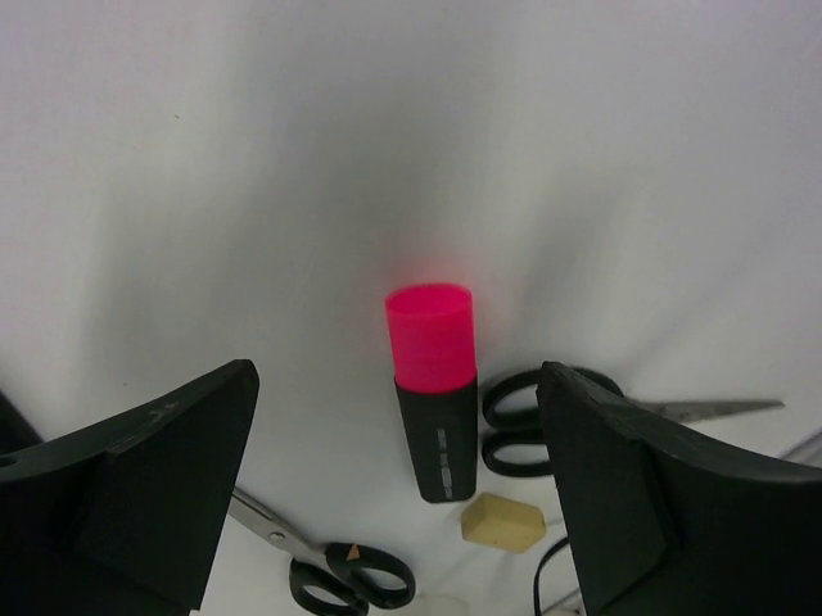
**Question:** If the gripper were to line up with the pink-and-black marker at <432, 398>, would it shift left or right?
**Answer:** right

